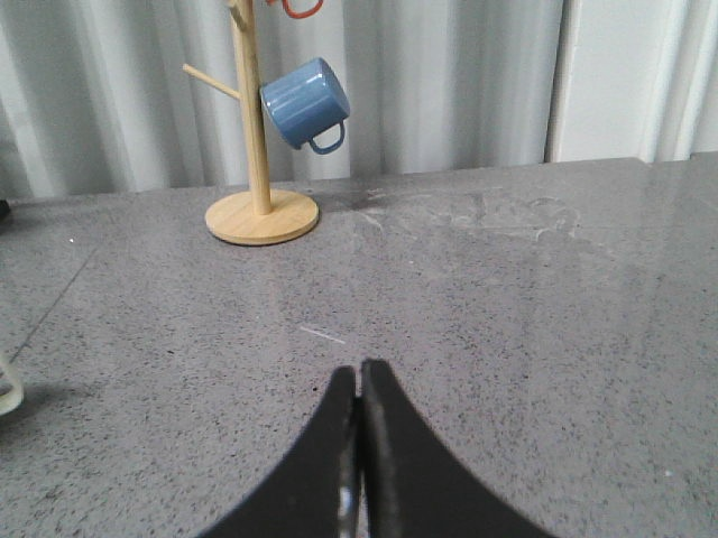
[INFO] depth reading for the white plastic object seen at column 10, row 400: 349mm
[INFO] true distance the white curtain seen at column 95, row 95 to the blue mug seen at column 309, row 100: 323mm
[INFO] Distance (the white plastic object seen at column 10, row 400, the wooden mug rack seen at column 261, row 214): 305mm
